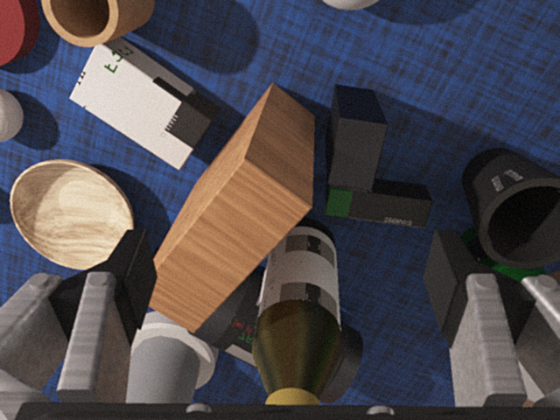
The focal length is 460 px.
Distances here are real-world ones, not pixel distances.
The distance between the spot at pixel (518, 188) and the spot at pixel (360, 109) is 10.3 cm.
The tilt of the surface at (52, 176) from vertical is 60°.
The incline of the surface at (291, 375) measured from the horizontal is 67°.
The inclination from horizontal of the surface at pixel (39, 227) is 43°.
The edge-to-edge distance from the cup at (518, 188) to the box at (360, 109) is 7.1 cm.
